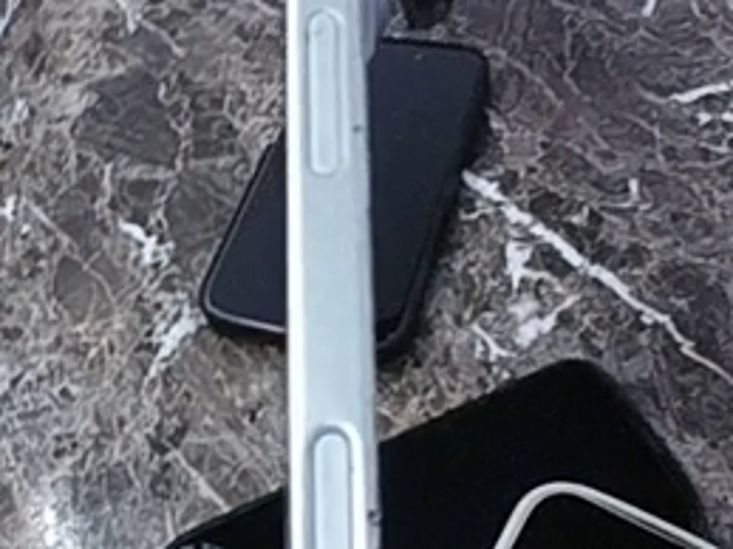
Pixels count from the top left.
Where along the depth axis is the spot at pixel column 677, row 544, counting from the camera? I need it in cm. Leave out the unit. 24.7
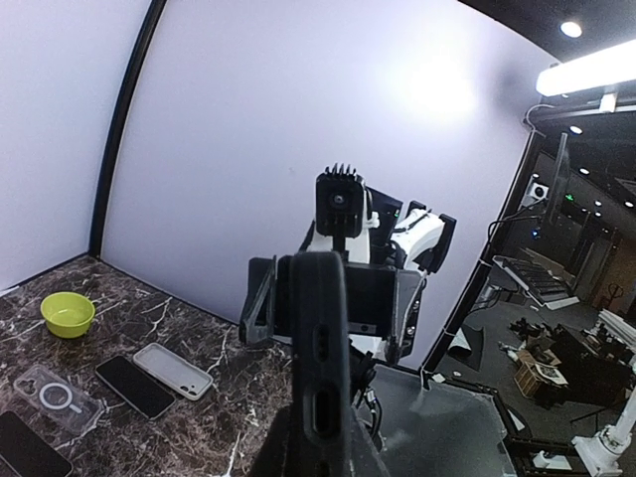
Where along the depth axis is the spot at pixel column 193, row 233, counting from the camera? I need it in cm. Leave out the unit. 84.9
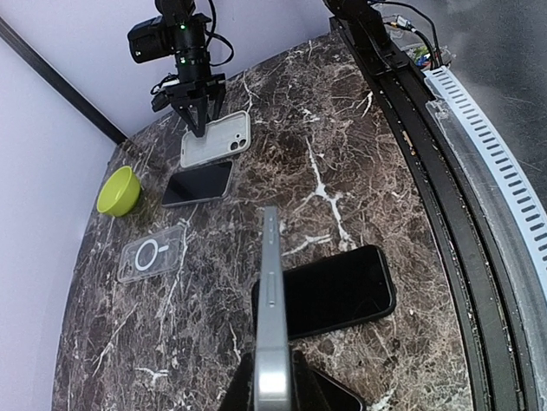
Where along the depth axis is the spot at pixel column 294, row 310, counting from the camera? I need it in cm. Leave out the unit. 29.0
